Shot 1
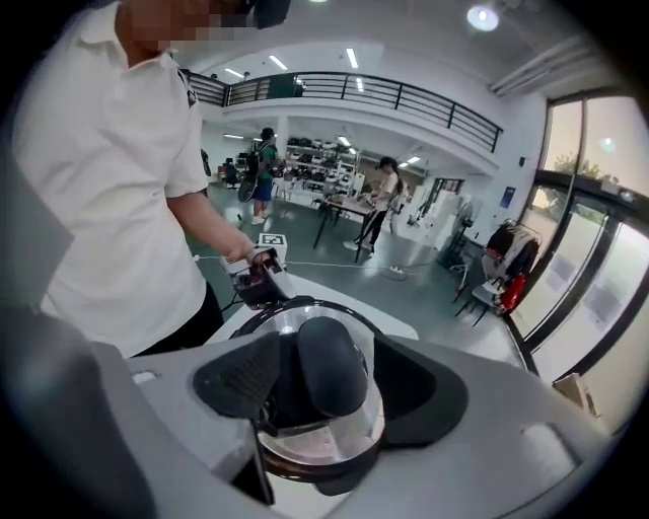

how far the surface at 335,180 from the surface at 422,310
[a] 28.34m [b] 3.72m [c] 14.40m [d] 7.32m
[b] 3.72m
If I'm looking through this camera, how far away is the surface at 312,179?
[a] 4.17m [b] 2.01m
[a] 4.17m
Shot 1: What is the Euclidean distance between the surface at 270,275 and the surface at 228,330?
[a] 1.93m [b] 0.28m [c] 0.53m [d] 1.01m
[b] 0.28m
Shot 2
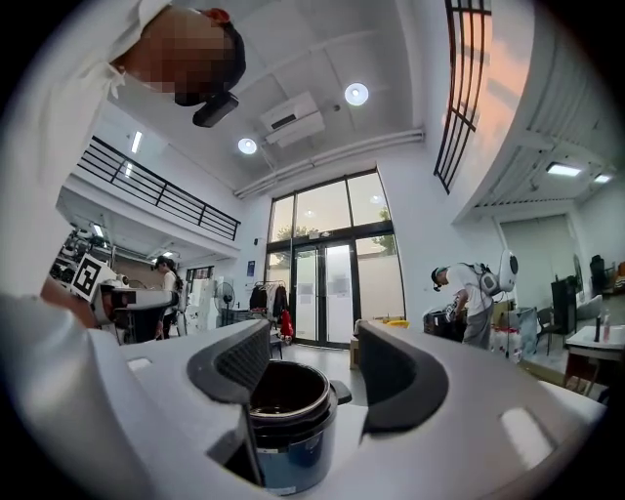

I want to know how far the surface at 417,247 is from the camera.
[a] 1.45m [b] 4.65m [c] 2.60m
[c] 2.60m
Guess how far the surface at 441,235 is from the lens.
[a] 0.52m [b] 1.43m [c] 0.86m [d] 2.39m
[d] 2.39m
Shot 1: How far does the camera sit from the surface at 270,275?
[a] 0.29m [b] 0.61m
[a] 0.29m
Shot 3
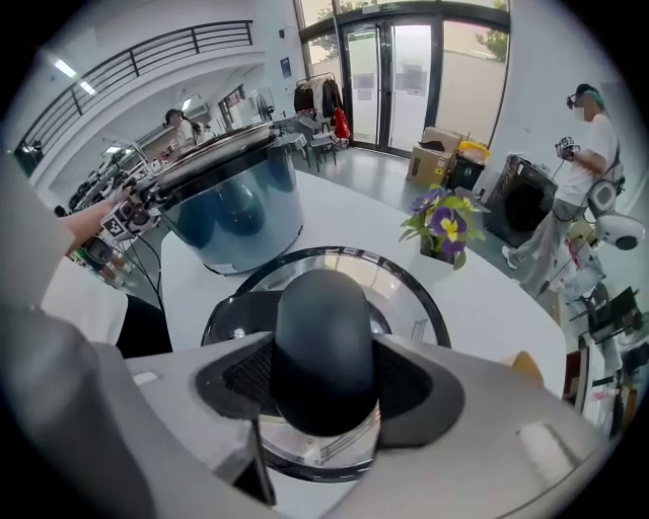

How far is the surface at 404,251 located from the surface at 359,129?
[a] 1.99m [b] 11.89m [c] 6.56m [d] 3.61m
[d] 3.61m
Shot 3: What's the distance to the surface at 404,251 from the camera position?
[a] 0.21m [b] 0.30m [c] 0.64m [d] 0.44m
[b] 0.30m
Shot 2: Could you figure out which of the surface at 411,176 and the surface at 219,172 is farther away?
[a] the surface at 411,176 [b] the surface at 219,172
[b] the surface at 219,172
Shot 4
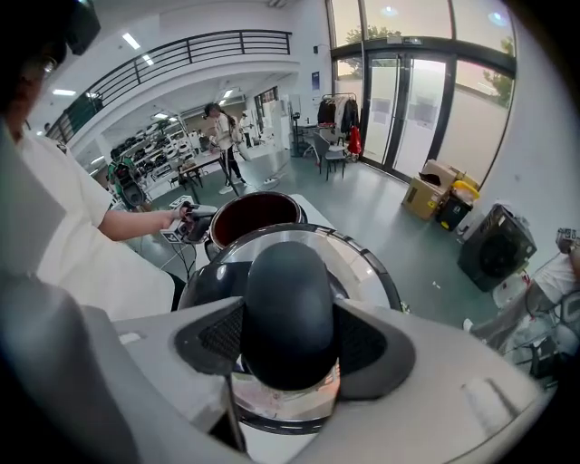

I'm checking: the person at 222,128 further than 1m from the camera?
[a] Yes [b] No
[a] Yes
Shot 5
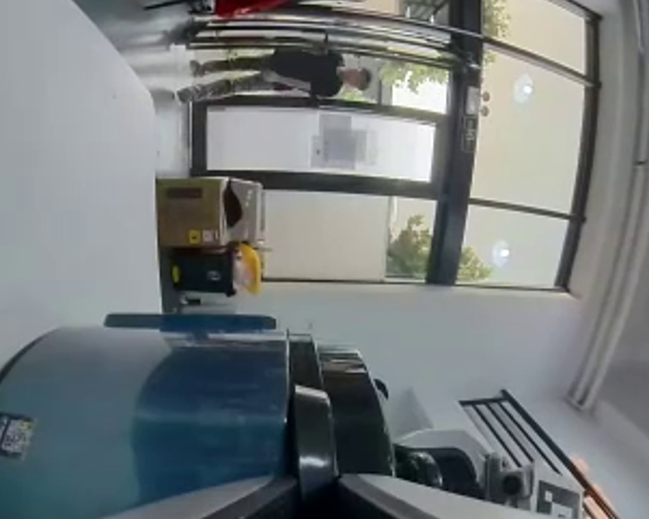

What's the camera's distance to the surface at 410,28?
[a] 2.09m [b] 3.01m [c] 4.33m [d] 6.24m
[b] 3.01m
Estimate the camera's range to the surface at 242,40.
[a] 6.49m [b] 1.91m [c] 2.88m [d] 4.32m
[c] 2.88m
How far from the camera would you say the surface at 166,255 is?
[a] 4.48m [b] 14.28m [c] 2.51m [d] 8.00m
[c] 2.51m
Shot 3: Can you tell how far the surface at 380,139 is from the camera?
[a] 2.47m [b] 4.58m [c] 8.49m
[a] 2.47m
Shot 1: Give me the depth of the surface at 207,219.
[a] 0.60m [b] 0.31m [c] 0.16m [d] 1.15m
[b] 0.31m
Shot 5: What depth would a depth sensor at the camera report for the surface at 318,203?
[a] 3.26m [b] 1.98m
[a] 3.26m
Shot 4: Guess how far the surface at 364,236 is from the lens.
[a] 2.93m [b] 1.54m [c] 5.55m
[b] 1.54m
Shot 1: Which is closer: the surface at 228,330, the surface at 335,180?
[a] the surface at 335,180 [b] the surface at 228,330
[b] the surface at 228,330
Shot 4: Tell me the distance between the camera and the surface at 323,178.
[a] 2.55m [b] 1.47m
[a] 2.55m
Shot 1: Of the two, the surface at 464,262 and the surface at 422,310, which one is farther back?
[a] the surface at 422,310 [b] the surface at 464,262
[b] the surface at 464,262
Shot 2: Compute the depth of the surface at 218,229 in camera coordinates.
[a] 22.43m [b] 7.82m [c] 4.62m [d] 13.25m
[c] 4.62m
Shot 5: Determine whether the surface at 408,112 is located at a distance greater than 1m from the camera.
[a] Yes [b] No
[a] Yes
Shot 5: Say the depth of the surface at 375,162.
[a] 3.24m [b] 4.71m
[a] 3.24m
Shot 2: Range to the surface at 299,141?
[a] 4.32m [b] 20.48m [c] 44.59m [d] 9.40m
[a] 4.32m
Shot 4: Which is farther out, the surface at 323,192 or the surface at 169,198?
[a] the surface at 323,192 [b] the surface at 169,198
[b] the surface at 169,198
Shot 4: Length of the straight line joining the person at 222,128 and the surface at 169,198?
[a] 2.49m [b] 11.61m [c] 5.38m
[a] 2.49m
